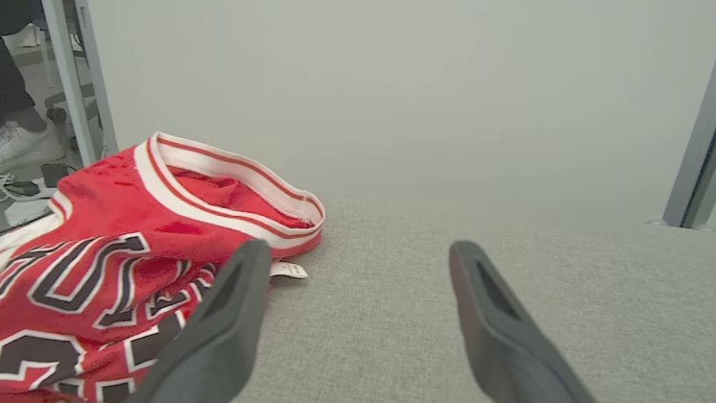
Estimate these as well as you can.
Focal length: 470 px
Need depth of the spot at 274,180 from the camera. 0.376 m.
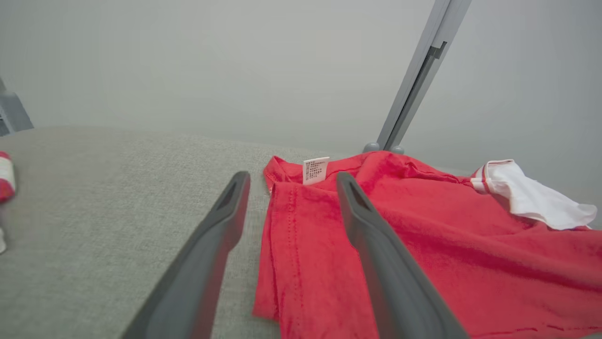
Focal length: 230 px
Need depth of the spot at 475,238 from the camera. 0.158 m.
